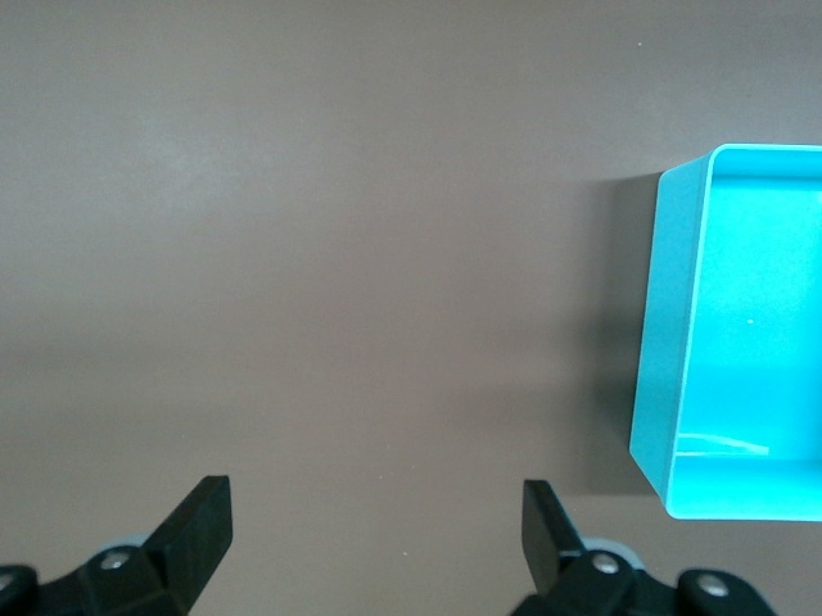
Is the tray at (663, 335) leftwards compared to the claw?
no
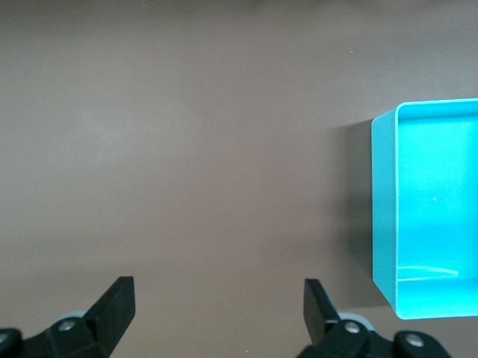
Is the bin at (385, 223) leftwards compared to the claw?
no
